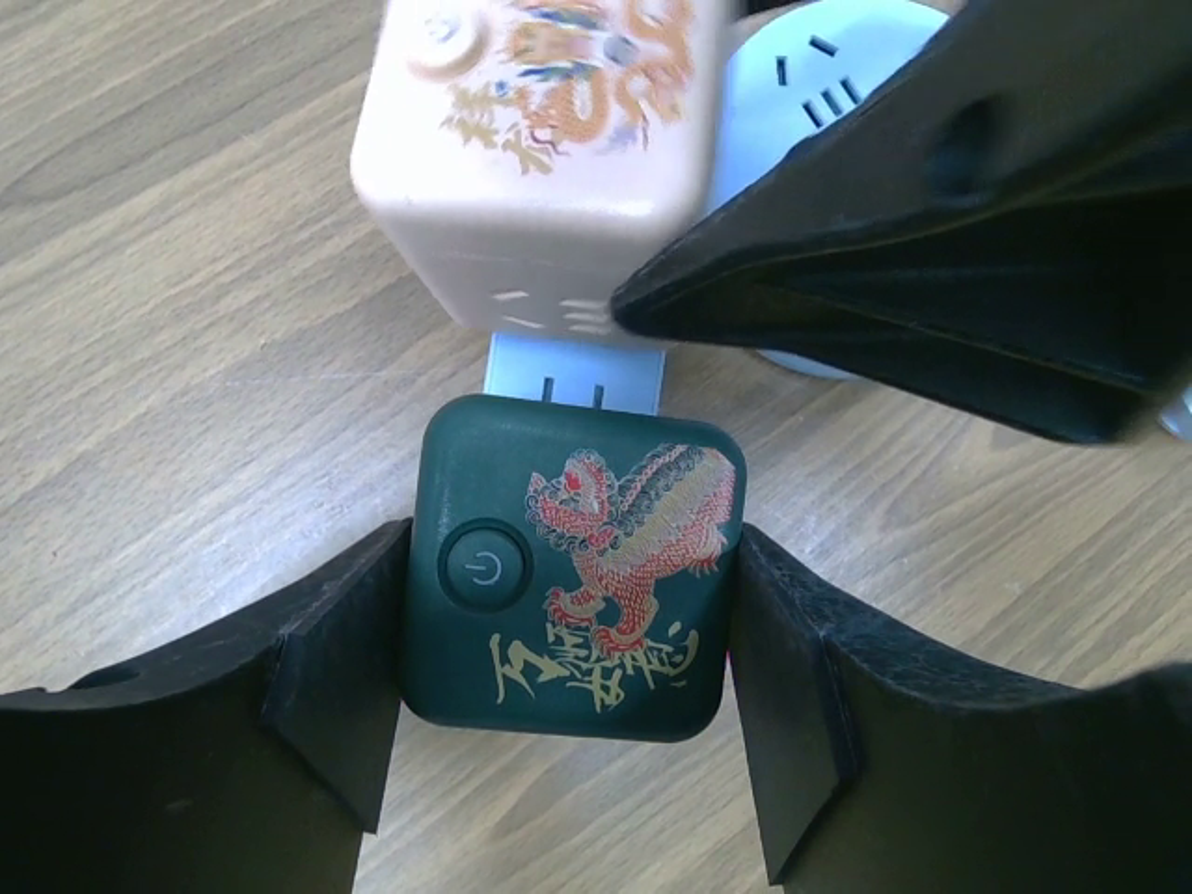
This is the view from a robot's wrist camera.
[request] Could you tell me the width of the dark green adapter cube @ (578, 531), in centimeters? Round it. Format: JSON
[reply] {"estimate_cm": 5}
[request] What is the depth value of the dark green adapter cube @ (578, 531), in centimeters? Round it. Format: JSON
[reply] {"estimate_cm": 12}
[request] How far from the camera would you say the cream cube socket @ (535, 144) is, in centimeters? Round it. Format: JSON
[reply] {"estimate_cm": 11}
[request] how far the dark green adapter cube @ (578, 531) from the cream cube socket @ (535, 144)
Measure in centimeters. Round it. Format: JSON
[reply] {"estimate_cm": 6}
